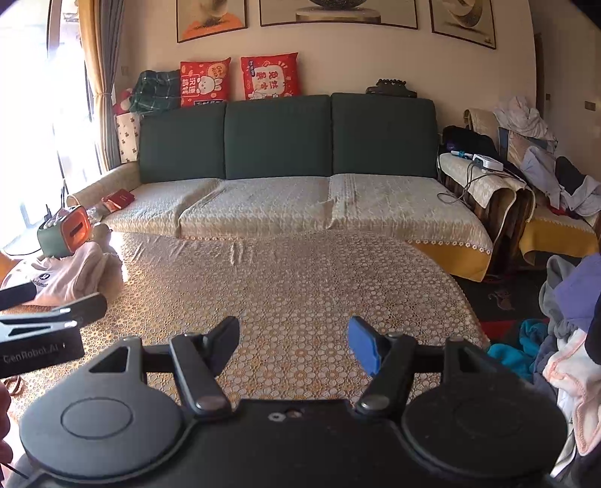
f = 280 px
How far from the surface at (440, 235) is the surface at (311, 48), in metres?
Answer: 1.29
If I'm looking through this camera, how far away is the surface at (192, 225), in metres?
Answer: 1.08
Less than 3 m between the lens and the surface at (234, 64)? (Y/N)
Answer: Y
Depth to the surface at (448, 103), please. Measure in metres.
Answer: 1.34
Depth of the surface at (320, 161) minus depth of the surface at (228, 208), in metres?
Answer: 0.36
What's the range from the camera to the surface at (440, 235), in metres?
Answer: 0.97
